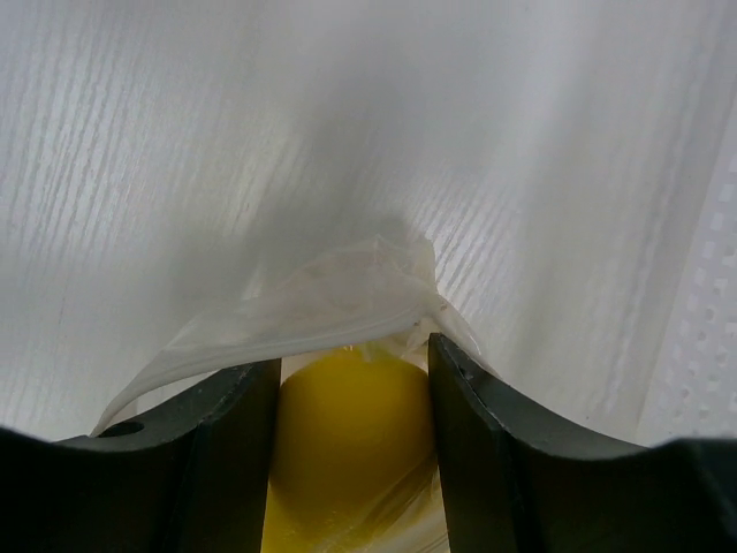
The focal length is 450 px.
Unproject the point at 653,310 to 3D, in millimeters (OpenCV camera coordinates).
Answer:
(122, 13, 191)

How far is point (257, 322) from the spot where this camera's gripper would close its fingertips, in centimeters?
5.0

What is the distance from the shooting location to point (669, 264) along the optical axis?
0.610 feet

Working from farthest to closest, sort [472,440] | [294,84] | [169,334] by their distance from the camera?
[169,334]
[294,84]
[472,440]

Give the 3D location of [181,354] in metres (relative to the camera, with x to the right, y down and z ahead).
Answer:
(-0.076, 0.030, 0.182)

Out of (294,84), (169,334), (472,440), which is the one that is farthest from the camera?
(169,334)

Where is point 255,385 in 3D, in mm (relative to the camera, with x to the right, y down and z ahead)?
(-25, 23, 99)

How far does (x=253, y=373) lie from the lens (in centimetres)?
10.4

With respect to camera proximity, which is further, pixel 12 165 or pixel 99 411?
pixel 99 411

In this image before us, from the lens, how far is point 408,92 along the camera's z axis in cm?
16.4

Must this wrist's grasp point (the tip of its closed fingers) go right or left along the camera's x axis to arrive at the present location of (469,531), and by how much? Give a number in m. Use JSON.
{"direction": "right", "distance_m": 0.024}

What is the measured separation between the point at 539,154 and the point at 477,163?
25 mm

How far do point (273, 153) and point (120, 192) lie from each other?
0.06m

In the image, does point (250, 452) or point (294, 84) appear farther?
point (294, 84)

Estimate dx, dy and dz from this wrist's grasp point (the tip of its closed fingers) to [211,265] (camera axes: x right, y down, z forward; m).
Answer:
(-0.057, -0.026, 0.026)

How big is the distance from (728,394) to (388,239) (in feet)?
0.43

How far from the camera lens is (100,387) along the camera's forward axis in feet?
0.61

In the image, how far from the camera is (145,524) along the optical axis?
56mm

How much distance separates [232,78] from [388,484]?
0.464 feet

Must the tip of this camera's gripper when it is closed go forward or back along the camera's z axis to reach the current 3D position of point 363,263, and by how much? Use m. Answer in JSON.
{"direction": "forward", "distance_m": 0.028}

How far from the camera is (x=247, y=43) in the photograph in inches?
6.13

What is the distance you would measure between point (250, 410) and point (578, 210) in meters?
0.15

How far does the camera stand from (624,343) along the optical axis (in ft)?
0.65

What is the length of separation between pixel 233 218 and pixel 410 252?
70 mm

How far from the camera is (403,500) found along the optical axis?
0.12 m

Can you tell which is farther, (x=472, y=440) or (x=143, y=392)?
(x=143, y=392)

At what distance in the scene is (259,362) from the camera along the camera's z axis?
0.370ft
